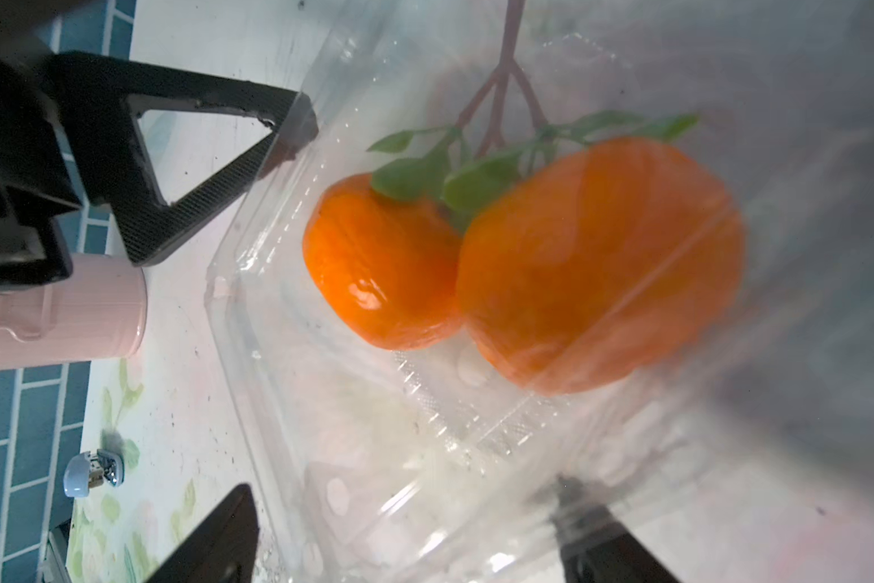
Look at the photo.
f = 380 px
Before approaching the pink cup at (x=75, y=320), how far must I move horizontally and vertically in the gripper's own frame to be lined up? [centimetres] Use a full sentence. The sideways and vertical offset from the gripper's axis to the pink cup at (x=75, y=320) is 26 cm to the left and 8 cm down.
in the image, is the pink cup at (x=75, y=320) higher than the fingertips Yes.
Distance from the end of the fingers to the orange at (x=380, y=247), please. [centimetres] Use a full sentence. From the end effector fingertips to the orange at (x=380, y=247) it is 6 cm.
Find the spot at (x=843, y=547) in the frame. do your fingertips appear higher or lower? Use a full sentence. In the frame, the fingertips appear higher than the spot at (x=843, y=547).
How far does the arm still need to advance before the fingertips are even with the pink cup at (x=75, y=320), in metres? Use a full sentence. Along where the gripper points, the separation between its tips and the pink cup at (x=75, y=320) is 0.20 m.
